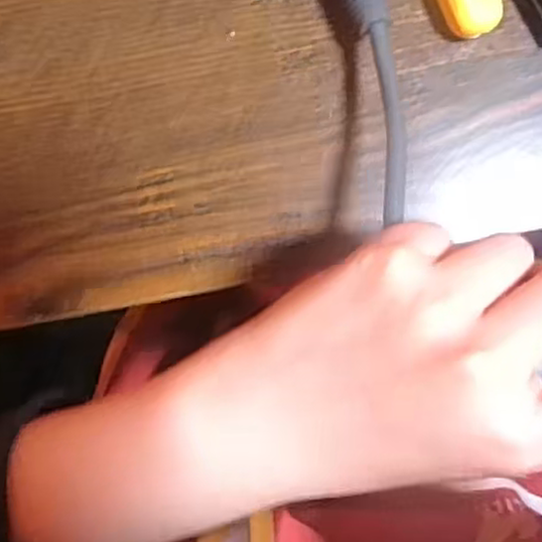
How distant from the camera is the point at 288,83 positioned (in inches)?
10.73

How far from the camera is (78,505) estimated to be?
0.23 metres

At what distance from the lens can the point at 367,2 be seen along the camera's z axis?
247 mm

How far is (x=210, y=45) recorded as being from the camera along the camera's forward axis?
0.892 ft

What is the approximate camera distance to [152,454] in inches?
8.91

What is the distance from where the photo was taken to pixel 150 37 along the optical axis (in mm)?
271

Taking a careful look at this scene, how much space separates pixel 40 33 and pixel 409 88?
149mm

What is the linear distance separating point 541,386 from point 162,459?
0.368 ft

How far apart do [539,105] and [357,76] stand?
71mm

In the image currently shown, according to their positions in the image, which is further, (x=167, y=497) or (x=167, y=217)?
(x=167, y=217)

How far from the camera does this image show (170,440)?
0.22 metres

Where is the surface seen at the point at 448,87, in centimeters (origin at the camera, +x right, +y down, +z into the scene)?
(6.9, -7.3, 27.2)

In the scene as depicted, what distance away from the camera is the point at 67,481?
0.23m

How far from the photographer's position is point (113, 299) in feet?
0.90

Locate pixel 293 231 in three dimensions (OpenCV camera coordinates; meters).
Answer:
(0.008, -0.016, 0.273)

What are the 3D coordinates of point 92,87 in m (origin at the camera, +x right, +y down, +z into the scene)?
(-0.071, -0.073, 0.270)

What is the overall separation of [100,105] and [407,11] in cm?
12.8

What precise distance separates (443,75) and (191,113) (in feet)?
0.33
